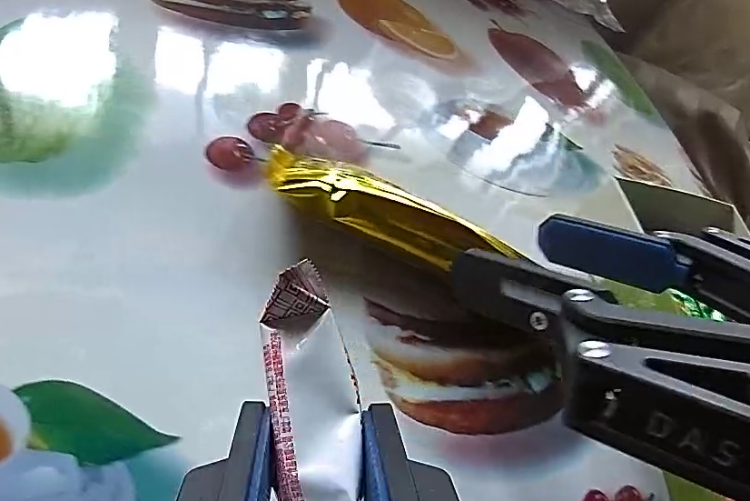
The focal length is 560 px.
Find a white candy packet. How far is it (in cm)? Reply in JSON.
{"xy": [306, 360], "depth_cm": 12.1}
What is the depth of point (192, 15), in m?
0.25
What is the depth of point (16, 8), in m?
0.21
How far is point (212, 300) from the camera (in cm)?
17.2
